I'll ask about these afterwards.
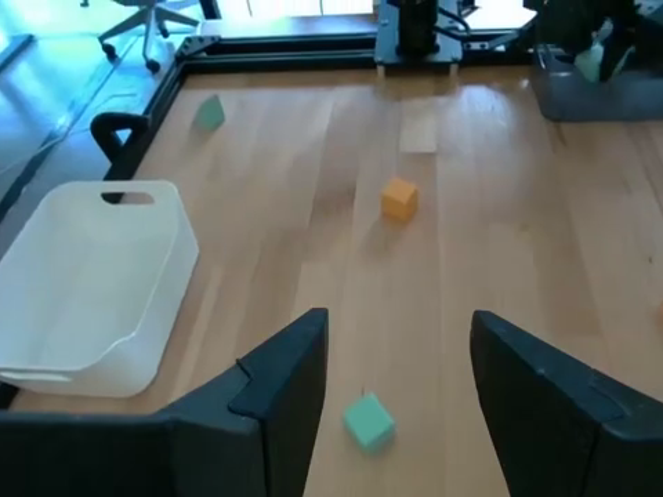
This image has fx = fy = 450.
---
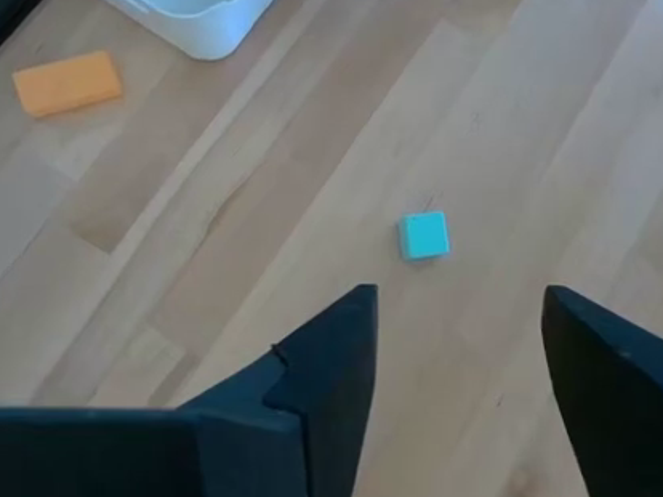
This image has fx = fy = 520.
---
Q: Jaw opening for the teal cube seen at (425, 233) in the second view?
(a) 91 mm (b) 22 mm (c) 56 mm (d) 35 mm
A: (d)
